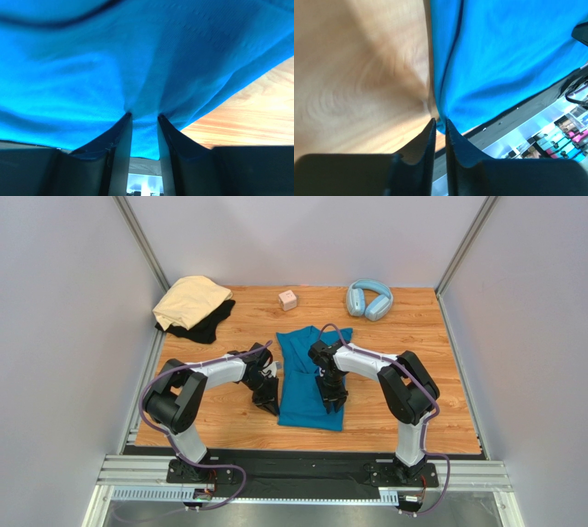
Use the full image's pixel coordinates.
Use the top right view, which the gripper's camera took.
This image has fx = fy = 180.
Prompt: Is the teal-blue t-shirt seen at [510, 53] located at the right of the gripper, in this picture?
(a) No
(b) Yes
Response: b

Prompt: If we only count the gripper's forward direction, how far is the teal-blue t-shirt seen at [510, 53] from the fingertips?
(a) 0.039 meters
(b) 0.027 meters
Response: a

